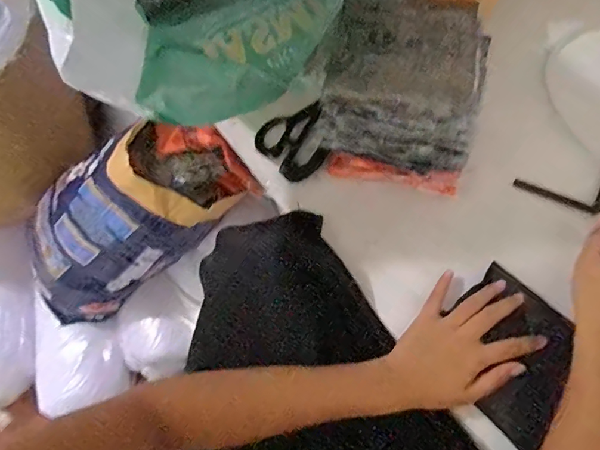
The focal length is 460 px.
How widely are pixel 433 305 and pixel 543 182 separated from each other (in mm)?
200

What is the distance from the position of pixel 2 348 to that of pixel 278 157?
3.776ft

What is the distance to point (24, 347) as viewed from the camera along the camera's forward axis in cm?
131.7

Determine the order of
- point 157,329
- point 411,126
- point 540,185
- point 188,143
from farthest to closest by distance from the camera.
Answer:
point 157,329 → point 188,143 → point 540,185 → point 411,126

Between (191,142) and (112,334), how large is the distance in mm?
630

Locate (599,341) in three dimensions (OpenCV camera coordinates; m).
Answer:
(0.239, 0.093, 0.359)

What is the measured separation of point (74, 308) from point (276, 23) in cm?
97.6

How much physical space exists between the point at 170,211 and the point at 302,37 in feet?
1.561

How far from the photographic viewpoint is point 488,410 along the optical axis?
420 mm

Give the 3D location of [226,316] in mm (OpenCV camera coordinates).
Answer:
(-72, 92, 467)

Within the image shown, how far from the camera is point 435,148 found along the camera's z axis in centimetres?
43.8

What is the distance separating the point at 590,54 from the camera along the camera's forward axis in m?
0.571

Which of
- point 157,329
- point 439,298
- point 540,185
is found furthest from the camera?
point 157,329

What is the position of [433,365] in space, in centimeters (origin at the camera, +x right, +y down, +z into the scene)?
(12.5, 13.1, 42.6)

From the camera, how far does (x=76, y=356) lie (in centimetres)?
125.6

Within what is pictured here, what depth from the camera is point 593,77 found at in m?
0.555

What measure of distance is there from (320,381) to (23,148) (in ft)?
5.557

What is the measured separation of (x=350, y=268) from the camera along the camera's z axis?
0.505 metres

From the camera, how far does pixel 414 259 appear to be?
1.677 ft

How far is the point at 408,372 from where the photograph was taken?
16.90 inches

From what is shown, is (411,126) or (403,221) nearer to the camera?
(411,126)

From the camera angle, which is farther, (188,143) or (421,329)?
(188,143)

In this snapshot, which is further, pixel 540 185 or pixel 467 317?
pixel 540 185
